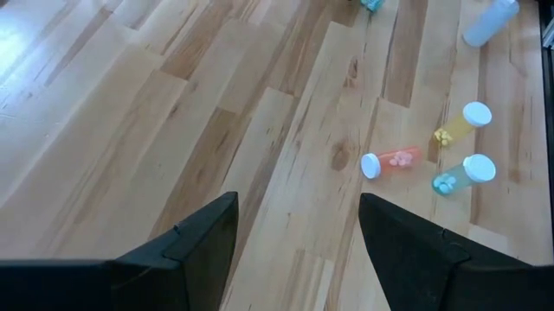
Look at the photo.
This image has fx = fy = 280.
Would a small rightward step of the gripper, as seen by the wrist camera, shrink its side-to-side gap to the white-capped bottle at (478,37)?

Yes.

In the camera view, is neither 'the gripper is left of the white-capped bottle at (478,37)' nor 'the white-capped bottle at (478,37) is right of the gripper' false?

Yes.

